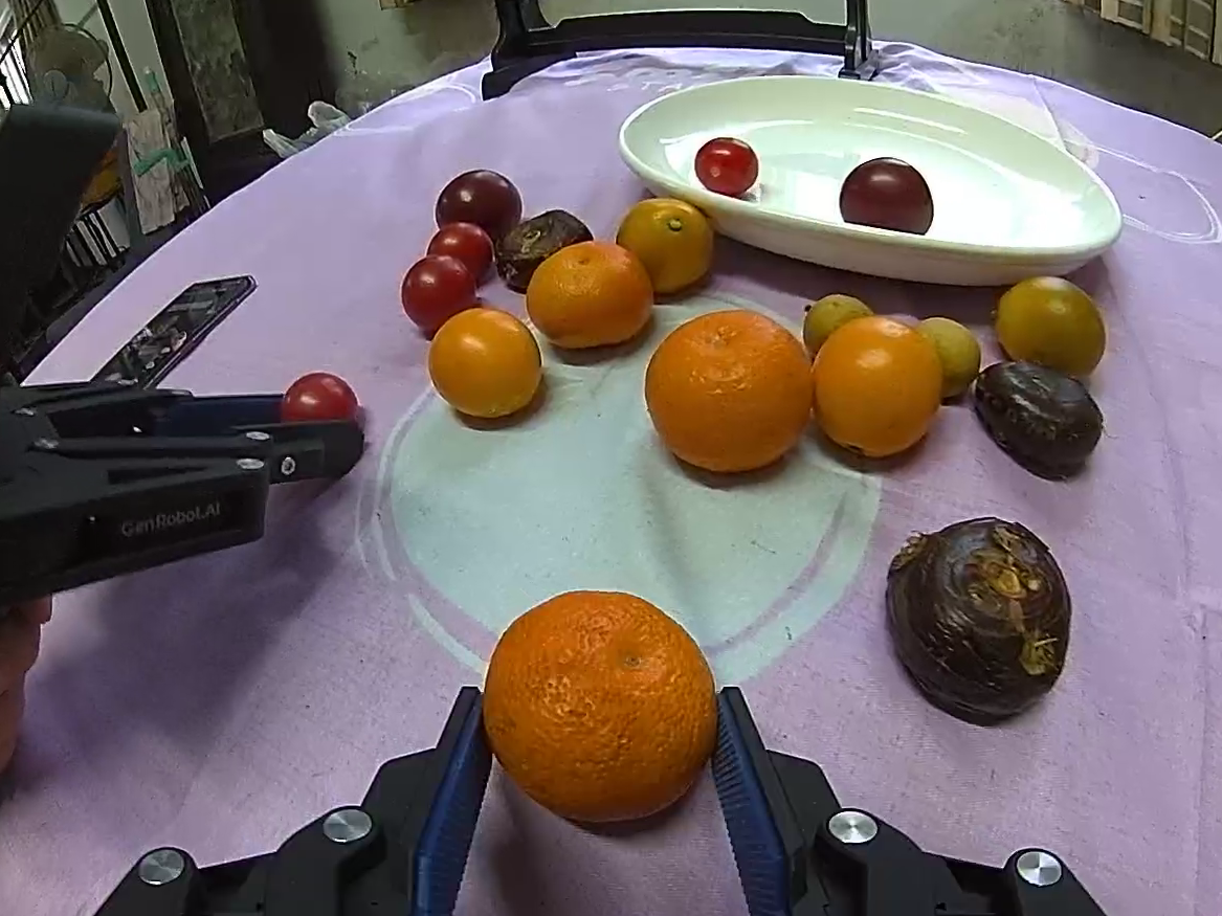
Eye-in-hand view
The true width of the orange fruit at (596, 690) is 4.2 cm.
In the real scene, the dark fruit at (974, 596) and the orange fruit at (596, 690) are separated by 8.0 cm, point to point.
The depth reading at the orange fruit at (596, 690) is 10.6 cm.
